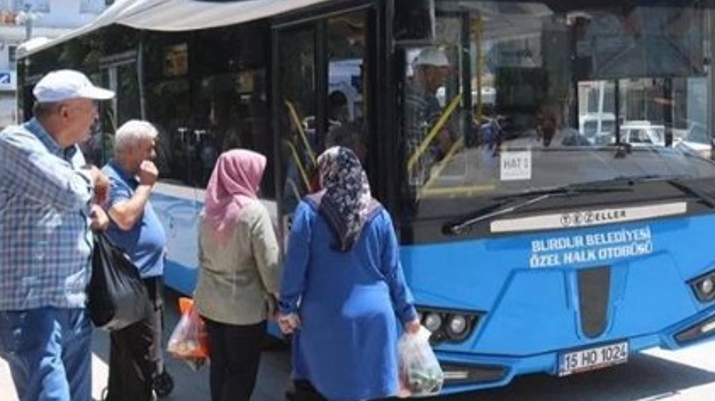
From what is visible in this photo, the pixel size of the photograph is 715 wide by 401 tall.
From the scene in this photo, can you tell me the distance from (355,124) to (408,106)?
0.42 m

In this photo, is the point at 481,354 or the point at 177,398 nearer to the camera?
the point at 481,354

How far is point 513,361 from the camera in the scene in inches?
231

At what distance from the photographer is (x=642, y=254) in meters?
6.25

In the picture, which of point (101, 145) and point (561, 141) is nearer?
point (561, 141)

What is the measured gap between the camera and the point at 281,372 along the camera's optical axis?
7.68 meters

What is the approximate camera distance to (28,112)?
14.3 metres

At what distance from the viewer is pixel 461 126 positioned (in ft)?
18.7

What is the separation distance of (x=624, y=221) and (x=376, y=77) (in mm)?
1709

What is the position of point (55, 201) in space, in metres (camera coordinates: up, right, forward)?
(0.00, -1.04, 3.64)

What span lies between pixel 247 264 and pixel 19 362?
197 centimetres

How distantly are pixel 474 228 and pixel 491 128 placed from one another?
0.55 m

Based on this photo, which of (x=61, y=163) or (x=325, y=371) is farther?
(x=325, y=371)

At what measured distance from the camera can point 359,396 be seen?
4912mm

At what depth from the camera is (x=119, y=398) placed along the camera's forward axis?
20.6ft

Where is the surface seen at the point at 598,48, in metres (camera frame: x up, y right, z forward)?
(0.88, 1.39, 6.16)

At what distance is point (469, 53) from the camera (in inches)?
223

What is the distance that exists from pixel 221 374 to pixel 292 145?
61.7 inches

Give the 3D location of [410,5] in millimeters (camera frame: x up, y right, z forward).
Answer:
(945, 256, 5174)

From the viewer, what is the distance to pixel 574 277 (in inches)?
237

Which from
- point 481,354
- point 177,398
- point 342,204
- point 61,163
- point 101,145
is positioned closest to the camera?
point 61,163

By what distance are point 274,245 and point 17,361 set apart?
203 cm

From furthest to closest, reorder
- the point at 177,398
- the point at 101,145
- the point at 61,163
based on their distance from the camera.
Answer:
the point at 101,145, the point at 177,398, the point at 61,163
